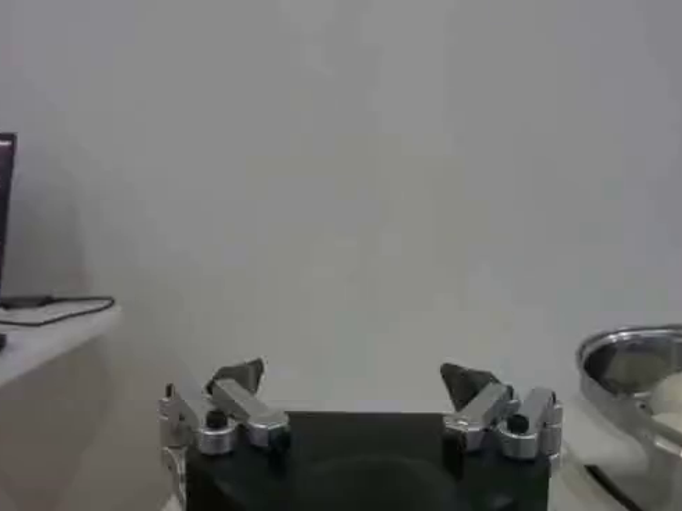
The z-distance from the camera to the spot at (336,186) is 69.4 centimetres.
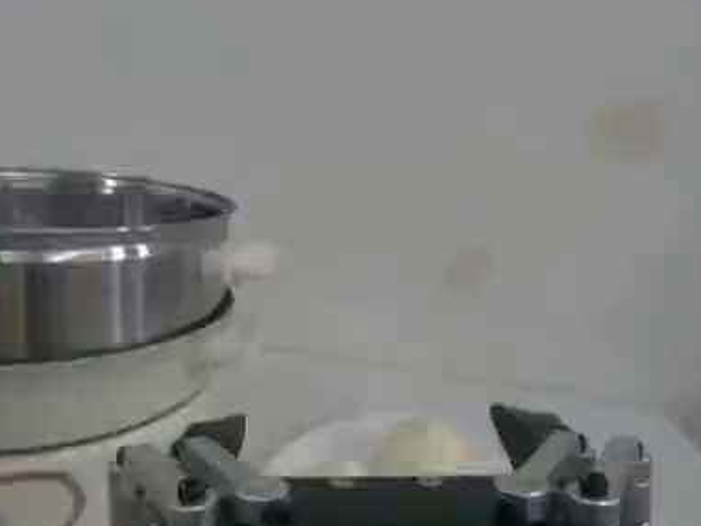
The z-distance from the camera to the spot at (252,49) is 72.7 centimetres.
